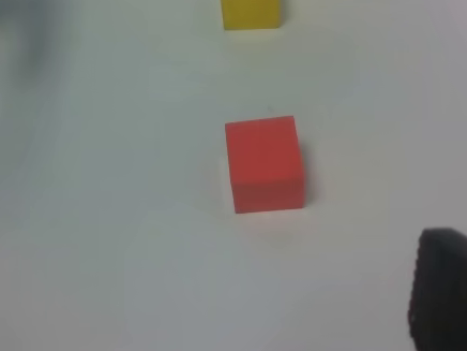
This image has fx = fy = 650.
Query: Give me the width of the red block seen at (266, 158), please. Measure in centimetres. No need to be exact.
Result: I'd estimate 4 cm.
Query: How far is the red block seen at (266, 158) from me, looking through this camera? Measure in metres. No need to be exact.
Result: It's roughly 0.37 m from the lens.
